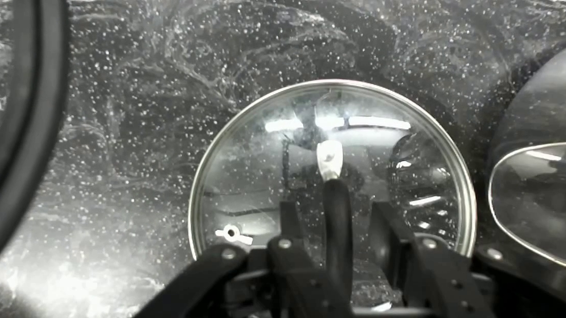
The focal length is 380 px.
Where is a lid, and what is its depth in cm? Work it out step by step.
Location: (403, 169)
Endpoints: (208, 148), (475, 228)
Apparent size = √((475 - 208)² + (228 - 148)²) = 279 px
True size ≈ 16.7 cm
Distance from the camera = focal length × true size / apparent size = 380 × 16.7 / 279 = 22.7 cm
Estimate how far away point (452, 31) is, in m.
0.212
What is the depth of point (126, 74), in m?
0.231
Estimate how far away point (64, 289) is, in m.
0.258
